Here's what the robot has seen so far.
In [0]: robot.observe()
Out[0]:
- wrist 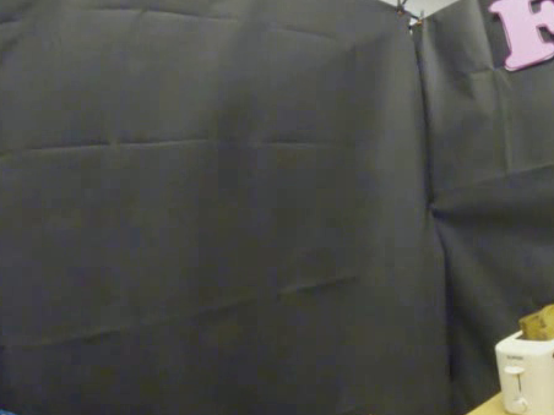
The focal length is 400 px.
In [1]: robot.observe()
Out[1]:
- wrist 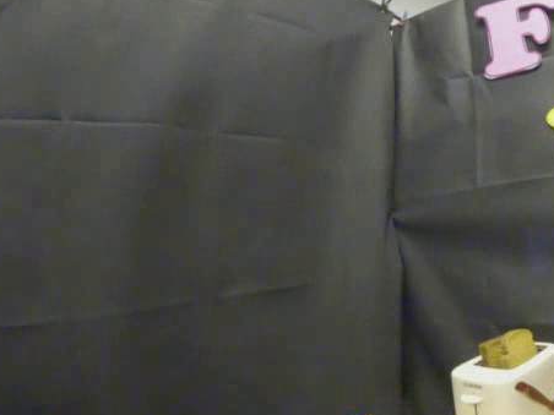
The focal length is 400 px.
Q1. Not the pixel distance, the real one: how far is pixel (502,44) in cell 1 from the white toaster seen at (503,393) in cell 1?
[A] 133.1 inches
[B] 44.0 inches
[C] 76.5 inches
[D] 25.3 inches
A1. B

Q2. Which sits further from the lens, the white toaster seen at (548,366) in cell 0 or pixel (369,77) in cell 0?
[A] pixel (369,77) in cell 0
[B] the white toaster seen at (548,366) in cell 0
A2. A

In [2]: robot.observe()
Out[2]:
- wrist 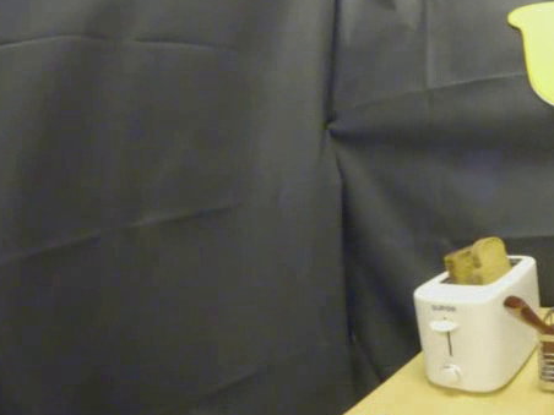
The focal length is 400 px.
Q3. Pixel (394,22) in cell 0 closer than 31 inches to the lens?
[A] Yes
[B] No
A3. B

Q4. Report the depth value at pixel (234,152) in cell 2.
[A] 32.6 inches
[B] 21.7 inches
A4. A

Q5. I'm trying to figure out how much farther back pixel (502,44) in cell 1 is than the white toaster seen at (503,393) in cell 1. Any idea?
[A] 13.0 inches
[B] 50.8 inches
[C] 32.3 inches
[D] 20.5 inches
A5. D

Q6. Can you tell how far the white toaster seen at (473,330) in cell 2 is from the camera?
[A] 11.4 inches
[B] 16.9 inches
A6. B

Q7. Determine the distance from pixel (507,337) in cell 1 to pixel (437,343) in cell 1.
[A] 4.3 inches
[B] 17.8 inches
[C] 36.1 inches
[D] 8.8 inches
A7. B

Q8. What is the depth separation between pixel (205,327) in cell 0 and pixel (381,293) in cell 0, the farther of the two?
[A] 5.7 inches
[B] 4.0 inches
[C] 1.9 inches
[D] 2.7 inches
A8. A

